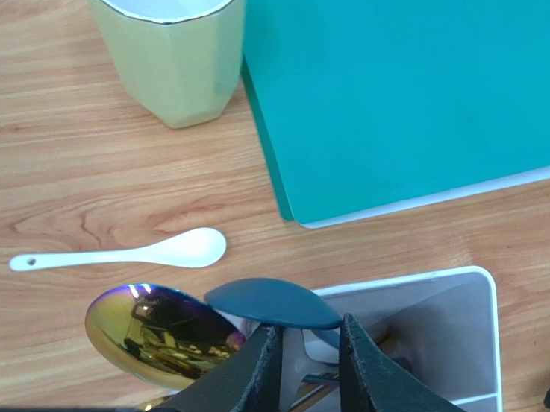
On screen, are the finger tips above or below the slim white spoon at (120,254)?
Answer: The finger tips appear below the slim white spoon at (120,254) in the photo.
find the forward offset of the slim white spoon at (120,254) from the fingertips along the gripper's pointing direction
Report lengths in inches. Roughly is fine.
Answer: 4 inches along the approach axis.
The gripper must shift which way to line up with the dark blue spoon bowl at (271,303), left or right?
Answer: Pretty sure it's left.
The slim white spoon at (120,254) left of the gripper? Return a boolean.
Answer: True
